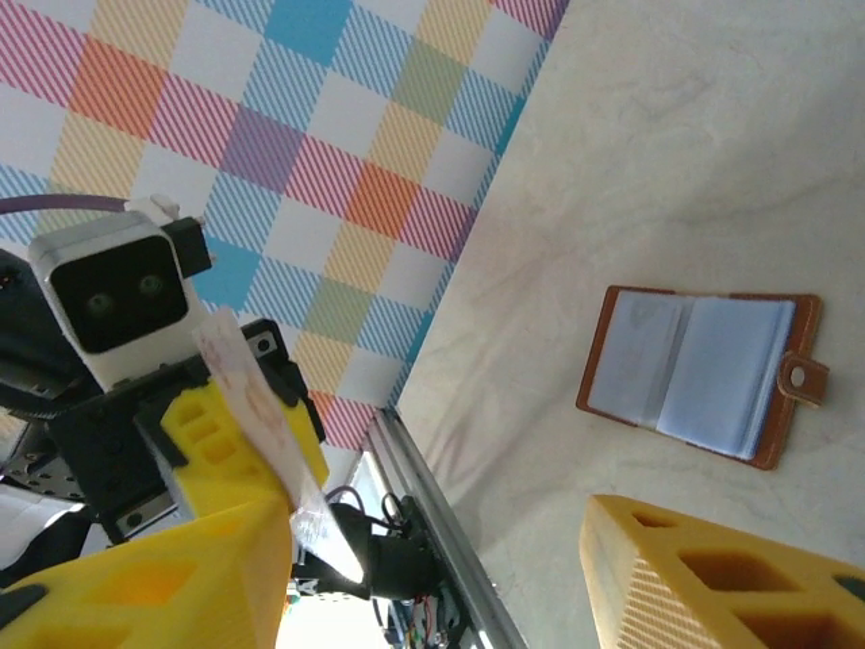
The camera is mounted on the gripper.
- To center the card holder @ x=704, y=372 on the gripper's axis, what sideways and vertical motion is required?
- 7.0 inches to the right, 4.1 inches down
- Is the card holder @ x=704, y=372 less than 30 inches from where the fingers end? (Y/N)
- Y
